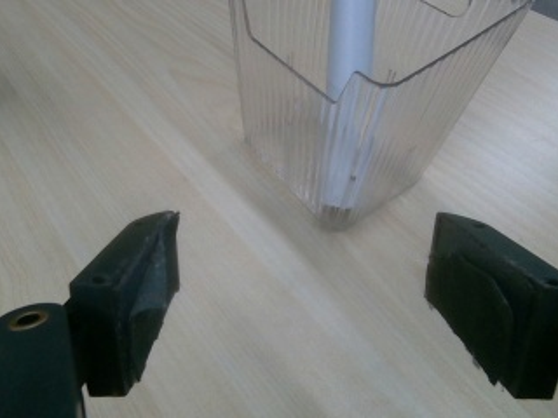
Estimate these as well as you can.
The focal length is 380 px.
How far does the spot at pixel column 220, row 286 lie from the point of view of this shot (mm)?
201 millimeters
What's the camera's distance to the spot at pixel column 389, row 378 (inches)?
7.1 inches
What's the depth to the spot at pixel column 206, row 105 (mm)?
285 millimeters
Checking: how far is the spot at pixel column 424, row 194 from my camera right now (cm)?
24.5 centimeters
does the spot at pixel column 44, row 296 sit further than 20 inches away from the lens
No
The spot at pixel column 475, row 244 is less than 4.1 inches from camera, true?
Yes
